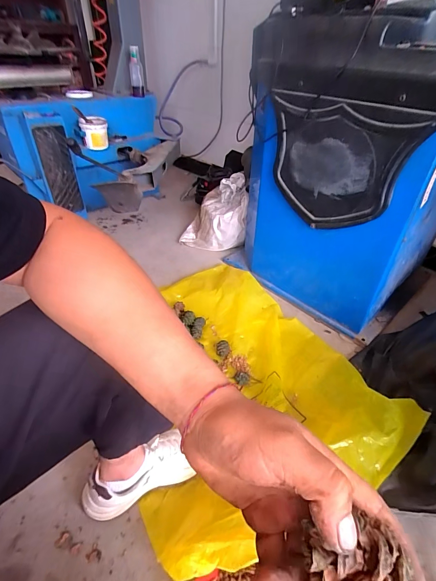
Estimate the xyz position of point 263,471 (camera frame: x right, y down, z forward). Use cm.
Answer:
(2.6, 10.2, 17.4)

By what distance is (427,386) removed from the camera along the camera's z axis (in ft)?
2.782

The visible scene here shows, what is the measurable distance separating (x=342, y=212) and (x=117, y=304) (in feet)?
2.525

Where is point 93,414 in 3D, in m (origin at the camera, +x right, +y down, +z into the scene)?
(-0.150, 0.150, 0.370)

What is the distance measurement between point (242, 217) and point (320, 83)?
0.588 m

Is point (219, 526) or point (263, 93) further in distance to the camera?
point (263, 93)

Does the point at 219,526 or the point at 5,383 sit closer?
the point at 5,383

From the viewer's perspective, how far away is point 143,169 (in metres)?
1.265

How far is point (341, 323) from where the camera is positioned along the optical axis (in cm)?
102.4

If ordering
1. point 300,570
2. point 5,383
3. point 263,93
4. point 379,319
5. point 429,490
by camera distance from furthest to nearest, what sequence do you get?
point 379,319 > point 263,93 > point 429,490 > point 5,383 > point 300,570

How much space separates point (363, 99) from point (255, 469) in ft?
2.748

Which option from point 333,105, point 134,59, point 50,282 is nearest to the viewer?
point 50,282

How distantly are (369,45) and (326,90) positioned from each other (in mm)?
125

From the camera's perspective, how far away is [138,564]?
1.842 feet

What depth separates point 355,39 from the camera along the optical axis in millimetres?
705

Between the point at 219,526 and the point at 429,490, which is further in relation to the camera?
the point at 429,490

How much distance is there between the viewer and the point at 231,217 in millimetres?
1332

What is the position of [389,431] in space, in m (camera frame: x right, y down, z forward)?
(0.379, 0.311, 0.679)

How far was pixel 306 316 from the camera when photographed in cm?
110.7

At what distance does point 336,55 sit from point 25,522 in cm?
127.2

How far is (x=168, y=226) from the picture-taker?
1.592 metres

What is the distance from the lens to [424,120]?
0.642 m

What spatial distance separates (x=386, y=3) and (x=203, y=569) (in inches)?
48.33
